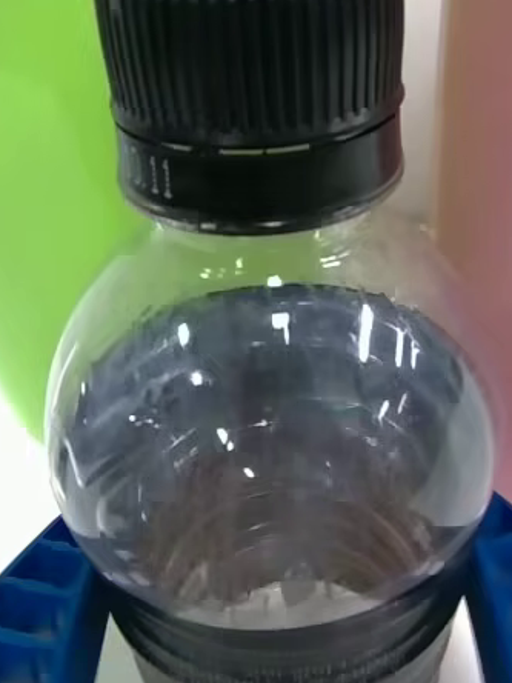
**Question:** Distance, pixel (343,668) to pixel (482,97) (cm)? Tell me briefly.
**Answer:** Roughly 11.9 centimetres.

**Question:** depth from camera for pixel (414,36)
Use cm. Tell me briefly.
**Answer:** Approximately 29.7 centimetres.

**Question:** Is the distance from the camera to pixel (509,119) smaller than the distance from the camera to pixel (183,676)?
**Answer:** no

**Question:** How far is pixel (509,119) away from pixel (77,288) (cm)? Tell me briefly.
**Answer:** approx 12.8 centimetres

**Question:** how far is pixel (414,36) from pixel (183,676) in real life
Use cm. Tell me briefly.
**Answer:** approx 30.3 centimetres

